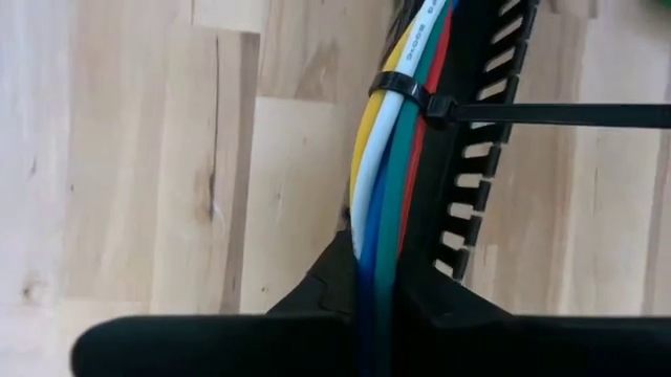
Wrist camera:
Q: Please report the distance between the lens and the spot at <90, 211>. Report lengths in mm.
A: roughly 165 mm
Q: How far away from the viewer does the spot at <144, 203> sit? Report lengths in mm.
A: roughly 167 mm
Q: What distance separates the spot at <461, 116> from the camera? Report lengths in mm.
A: roughly 82 mm
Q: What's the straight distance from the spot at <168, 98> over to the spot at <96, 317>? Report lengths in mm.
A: roughly 114 mm
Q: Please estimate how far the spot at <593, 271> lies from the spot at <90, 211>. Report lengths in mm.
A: roughly 267 mm
